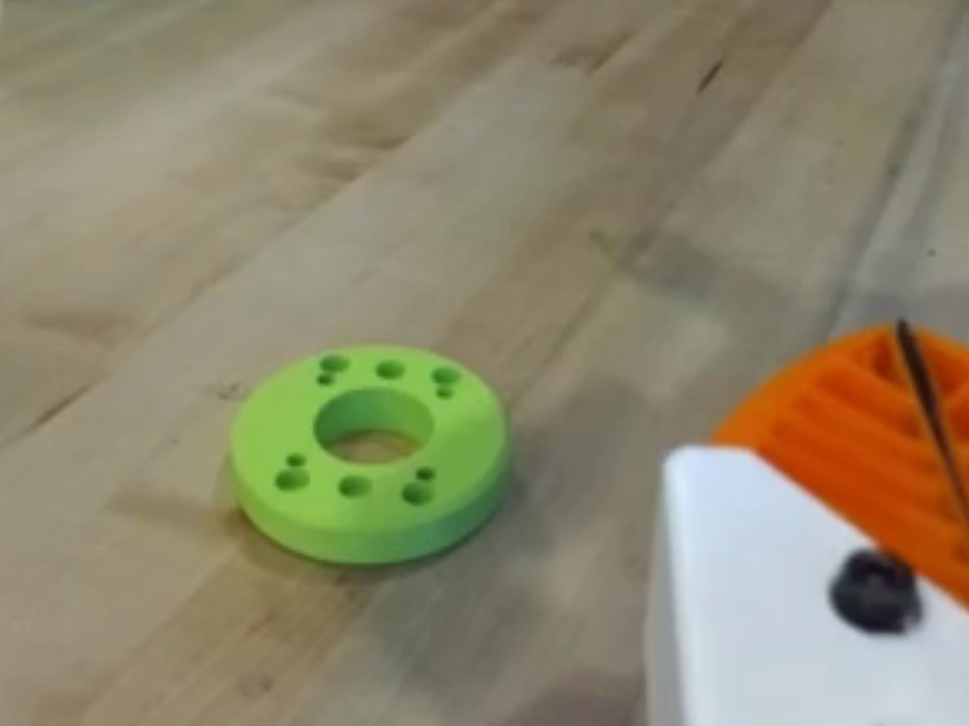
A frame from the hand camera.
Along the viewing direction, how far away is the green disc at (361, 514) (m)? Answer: The camera is 0.357 m from the green disc at (361, 514).
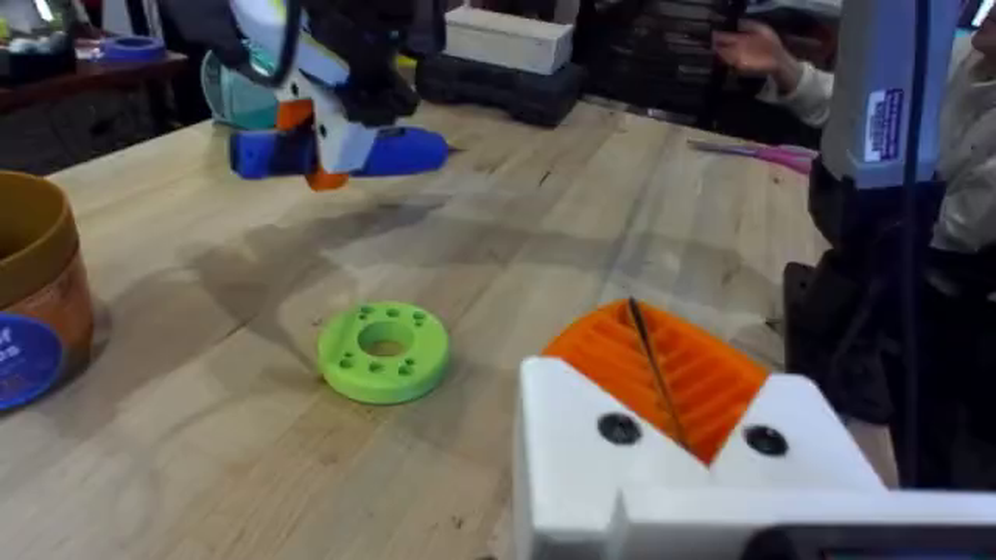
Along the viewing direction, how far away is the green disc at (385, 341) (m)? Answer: The camera is 0.404 m from the green disc at (385, 341).
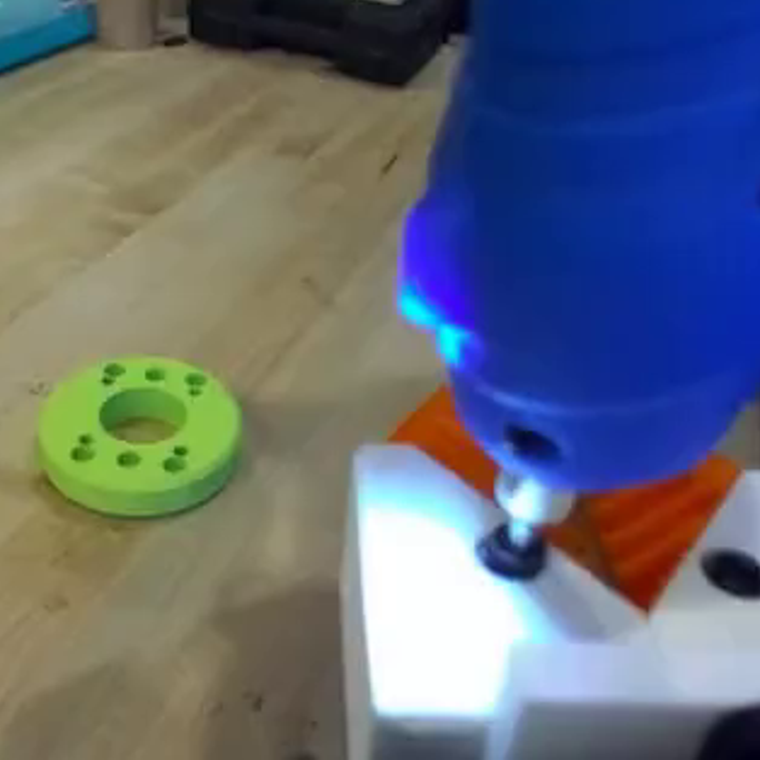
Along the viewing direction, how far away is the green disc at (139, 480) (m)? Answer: The camera is 0.357 m from the green disc at (139, 480).
